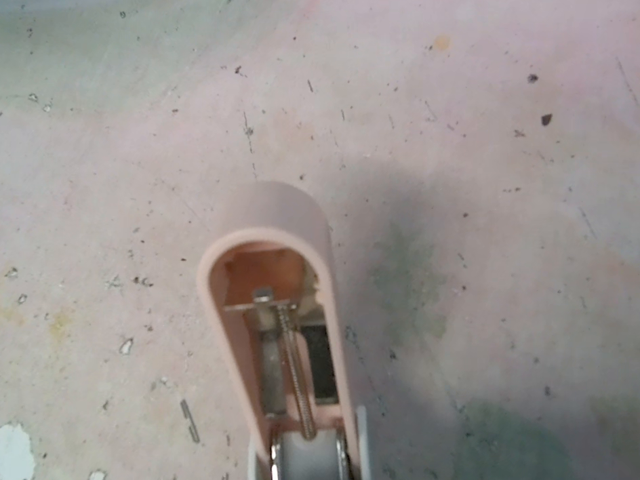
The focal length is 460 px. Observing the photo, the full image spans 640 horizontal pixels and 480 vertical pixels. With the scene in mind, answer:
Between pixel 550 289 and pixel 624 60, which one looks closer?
pixel 550 289

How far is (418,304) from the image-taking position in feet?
0.437

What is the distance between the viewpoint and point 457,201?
144 mm

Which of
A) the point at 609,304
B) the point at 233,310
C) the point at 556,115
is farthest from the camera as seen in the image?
the point at 556,115

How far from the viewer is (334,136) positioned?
0.518ft

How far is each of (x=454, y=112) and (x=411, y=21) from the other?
40 mm

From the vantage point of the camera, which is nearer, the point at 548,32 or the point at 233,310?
the point at 233,310

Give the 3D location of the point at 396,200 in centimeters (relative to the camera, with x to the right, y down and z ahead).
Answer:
(2.4, -1.1, 14.6)

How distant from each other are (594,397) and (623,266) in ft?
0.117

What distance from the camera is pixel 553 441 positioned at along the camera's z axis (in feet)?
0.379

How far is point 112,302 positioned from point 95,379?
0.023m

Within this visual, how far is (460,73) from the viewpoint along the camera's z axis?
16.1 cm

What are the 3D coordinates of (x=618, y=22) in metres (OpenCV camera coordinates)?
(0.099, -0.067, 0.161)

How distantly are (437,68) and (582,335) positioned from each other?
0.305 feet

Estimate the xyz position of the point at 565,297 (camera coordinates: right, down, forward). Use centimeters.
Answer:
(6.8, 1.5, 12.9)

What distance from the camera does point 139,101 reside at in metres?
0.175

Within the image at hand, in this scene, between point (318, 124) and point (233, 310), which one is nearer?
point (233, 310)

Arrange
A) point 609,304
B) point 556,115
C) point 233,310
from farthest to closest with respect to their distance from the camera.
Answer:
point 556,115 → point 609,304 → point 233,310

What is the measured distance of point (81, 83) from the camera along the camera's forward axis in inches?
7.18

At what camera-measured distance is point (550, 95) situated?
0.153 metres

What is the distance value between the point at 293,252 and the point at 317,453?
1.67 inches

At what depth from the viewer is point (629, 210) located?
0.136 m
